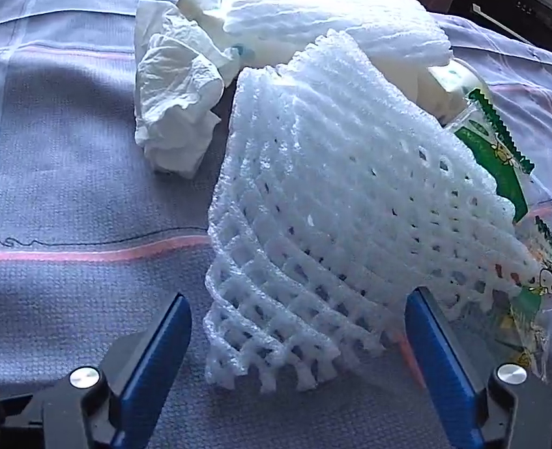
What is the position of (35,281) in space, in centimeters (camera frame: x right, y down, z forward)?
(-8.4, 2.1, 12.2)

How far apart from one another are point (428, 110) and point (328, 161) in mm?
123

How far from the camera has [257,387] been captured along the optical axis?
0.121 metres

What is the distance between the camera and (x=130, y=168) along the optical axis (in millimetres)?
168

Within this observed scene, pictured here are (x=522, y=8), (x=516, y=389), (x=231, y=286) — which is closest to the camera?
(x=516, y=389)

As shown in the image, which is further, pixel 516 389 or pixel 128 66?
pixel 128 66

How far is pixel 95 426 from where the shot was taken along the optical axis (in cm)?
6.7

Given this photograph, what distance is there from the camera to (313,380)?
0.121 meters

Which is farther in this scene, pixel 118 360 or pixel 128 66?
pixel 128 66

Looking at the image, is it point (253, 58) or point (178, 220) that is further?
point (253, 58)

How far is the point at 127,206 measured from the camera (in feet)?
0.507

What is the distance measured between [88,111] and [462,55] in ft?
1.214

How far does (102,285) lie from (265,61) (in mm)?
133

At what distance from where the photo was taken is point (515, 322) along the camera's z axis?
4.96 inches

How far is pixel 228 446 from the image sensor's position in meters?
0.107

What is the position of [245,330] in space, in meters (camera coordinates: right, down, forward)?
(-0.009, 0.032, 0.117)

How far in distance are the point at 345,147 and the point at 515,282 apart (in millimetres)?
79

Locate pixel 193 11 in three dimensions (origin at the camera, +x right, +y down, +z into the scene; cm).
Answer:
(-4.5, -11.2, 18.9)

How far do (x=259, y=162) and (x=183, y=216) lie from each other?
0.050 m

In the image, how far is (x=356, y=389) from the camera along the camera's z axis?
127 millimetres

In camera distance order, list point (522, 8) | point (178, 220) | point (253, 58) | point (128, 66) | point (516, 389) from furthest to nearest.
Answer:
point (522, 8), point (128, 66), point (253, 58), point (178, 220), point (516, 389)

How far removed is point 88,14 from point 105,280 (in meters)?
0.212

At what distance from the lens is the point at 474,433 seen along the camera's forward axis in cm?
6.5
